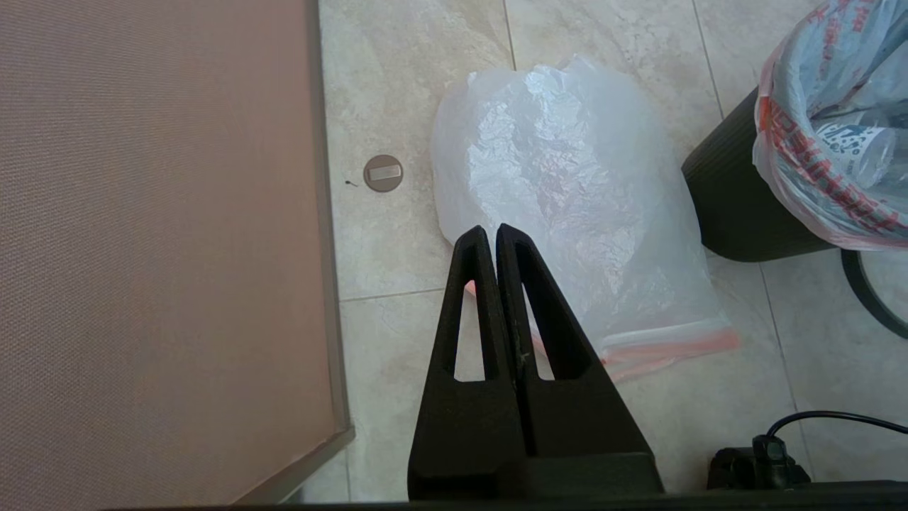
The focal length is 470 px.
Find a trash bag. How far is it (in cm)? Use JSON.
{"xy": [556, 164], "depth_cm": 53.9}
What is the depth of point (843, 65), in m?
0.443
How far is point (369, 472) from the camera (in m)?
0.610
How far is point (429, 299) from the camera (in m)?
0.658
